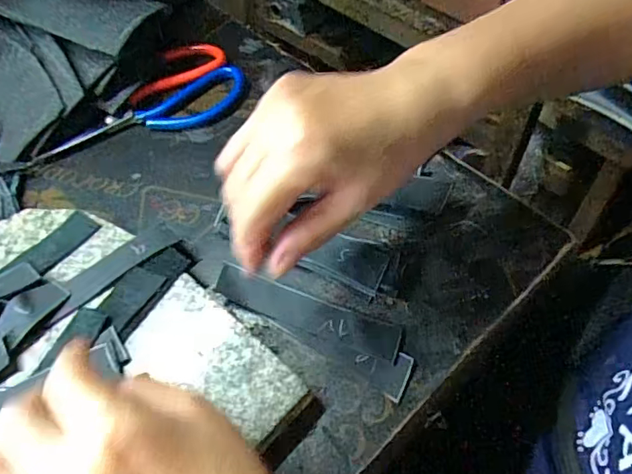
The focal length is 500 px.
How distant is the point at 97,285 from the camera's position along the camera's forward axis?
1.085 ft

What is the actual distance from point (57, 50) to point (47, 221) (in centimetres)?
15.7

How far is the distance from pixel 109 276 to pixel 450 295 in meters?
0.223

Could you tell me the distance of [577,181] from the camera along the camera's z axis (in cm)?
98.2

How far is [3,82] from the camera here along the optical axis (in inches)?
17.11

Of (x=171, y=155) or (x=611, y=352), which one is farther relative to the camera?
(x=171, y=155)

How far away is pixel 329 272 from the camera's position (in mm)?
333

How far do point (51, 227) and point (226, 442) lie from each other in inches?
9.40

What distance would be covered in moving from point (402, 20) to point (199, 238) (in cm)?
78.7

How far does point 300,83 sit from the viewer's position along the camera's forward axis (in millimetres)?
242

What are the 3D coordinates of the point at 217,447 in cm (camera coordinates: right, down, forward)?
(-4.1, 8.8, 21.2)

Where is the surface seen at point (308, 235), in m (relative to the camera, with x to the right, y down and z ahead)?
(-0.004, 0.000, 0.244)

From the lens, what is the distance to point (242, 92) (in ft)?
1.479

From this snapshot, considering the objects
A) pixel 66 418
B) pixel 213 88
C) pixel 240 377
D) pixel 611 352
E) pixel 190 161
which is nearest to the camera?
pixel 66 418

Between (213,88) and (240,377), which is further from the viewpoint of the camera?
(213,88)

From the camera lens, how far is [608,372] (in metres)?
0.321

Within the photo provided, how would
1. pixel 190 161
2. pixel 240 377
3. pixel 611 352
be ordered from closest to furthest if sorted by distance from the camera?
1. pixel 240 377
2. pixel 611 352
3. pixel 190 161

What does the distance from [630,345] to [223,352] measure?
0.840 feet

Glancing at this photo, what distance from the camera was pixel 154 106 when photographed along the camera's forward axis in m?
0.446

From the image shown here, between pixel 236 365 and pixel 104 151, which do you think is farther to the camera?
pixel 104 151

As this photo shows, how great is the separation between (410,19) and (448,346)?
0.828m

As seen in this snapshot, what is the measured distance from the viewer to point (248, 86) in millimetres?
454

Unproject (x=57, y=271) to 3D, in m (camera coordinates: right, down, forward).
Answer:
(-0.176, 0.024, 0.344)
